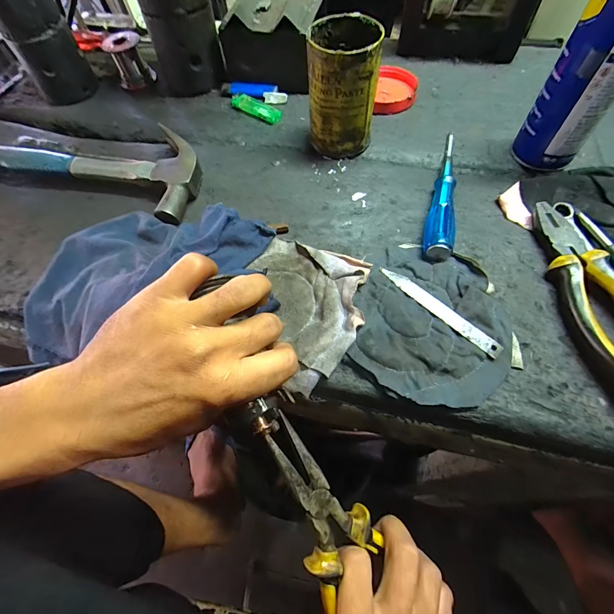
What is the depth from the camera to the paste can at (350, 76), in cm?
36.4
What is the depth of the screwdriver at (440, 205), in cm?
35.2
